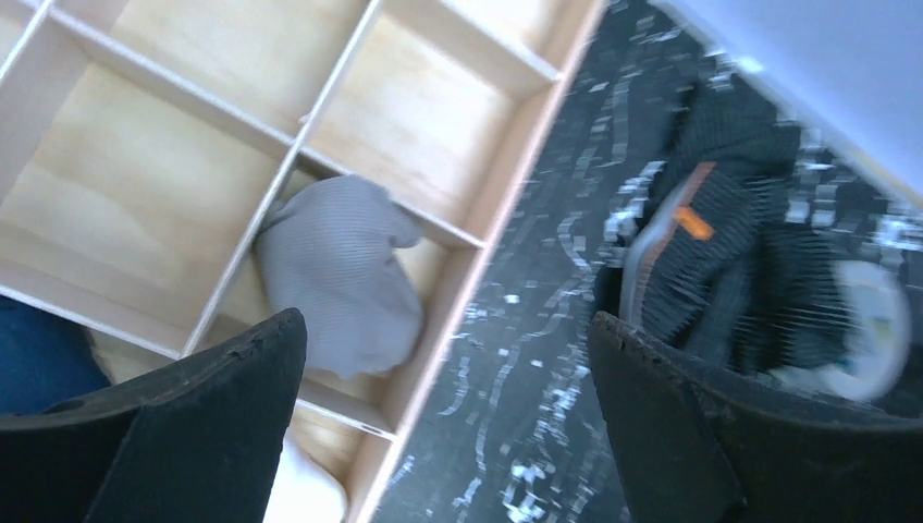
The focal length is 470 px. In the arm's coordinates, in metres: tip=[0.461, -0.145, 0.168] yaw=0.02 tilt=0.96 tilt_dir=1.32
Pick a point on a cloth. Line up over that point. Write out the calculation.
Cloth: pixel (331, 236)
Going straight down, the gripper lands at: (384, 307)
Offset right in the picture ~ -0.026 m
Offset up in the picture ~ 0.033 m
Picture right, in the arm's axes = (cos(yaw), sin(yaw)) = (cos(0.02), sin(0.02)) = (1.000, 0.020)
Picture up, in the arm's axes = (-sin(yaw), cos(yaw)) = (-0.020, 1.000)
Move = offset right * picture right + offset up * picture up = -0.026 * (1.000, 0.020) + 0.033 * (-0.020, 1.000) = (-0.027, 0.032) m
Goal = tip + move = (0.461, -0.145) + (-0.027, 0.032) = (0.434, -0.113) m
Distance to move = sqrt((-0.027)**2 + 0.032**2) = 0.042 m
Lined up before the move (within 0.02 m)? 0.042 >= 0.02, so no
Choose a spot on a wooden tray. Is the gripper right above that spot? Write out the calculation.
Wooden tray: pixel (187, 106)
Going straight down, the gripper lands at: (384, 307)
Offset right in the picture ~ -0.093 m
Offset up in the picture ~ 0.100 m
Picture right, in the arm's axes = (cos(yaw), sin(yaw)) = (cos(0.02), sin(0.02)) = (1.000, 0.020)
Picture up, in the arm's axes = (-sin(yaw), cos(yaw)) = (-0.020, 1.000)
Move = offset right * picture right + offset up * picture up = -0.093 * (1.000, 0.020) + 0.100 * (-0.020, 1.000) = (-0.095, 0.098) m
Goal = tip + move = (0.461, -0.145) + (-0.095, 0.098) = (0.366, -0.047) m
Distance to move = sqrt((-0.095)**2 + 0.098**2) = 0.136 m
Lined up (within 0.02 m)? 0.136 >= 0.02, so no
